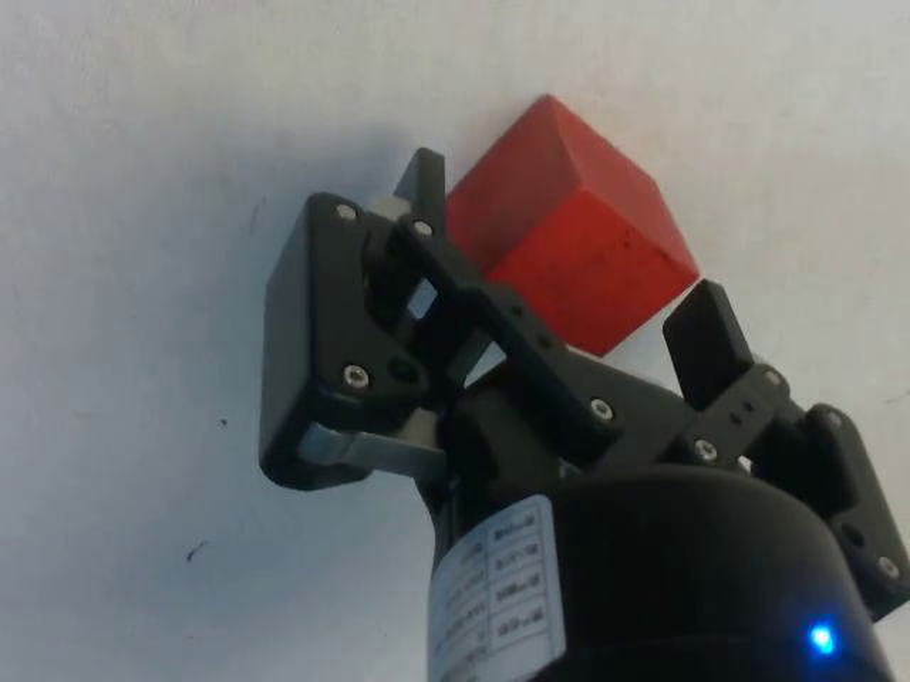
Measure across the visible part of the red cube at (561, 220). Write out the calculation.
Actual size ≈ 6.7 cm
Edges: (488, 153), (659, 310)
Size in pixels = √((659 - 488)² + (310 - 153)²) = 232 px
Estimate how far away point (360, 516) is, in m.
0.367
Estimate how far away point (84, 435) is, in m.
0.314
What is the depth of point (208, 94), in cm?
23.3
